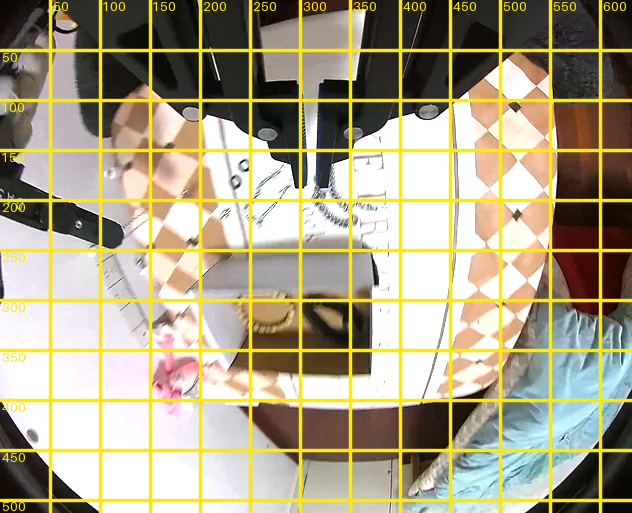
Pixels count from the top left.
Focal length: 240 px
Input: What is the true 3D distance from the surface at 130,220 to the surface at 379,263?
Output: 34.4 cm.
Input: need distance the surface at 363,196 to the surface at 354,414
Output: 139.1 cm.
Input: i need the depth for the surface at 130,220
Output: 28.0 cm.
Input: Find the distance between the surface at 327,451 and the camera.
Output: 149.5 cm.
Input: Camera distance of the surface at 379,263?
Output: 24.9 cm.
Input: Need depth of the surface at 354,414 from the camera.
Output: 113.7 cm.
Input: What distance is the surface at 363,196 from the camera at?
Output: 22.3 cm.
